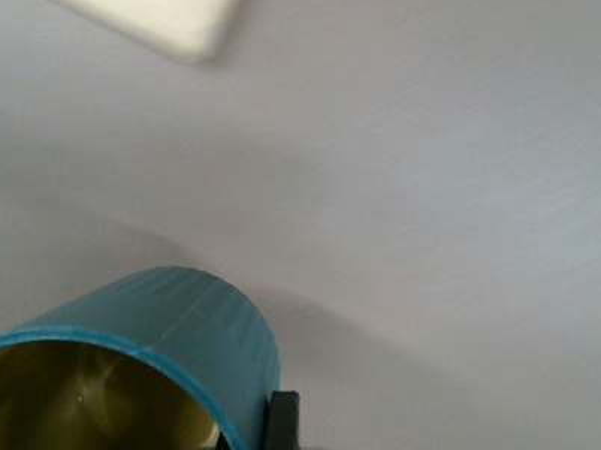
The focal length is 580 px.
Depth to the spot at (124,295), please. About 17.5 centimetres.
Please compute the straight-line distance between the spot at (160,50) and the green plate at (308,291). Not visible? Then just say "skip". skip
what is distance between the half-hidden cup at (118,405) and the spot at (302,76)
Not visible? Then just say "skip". About 15.1 centimetres.
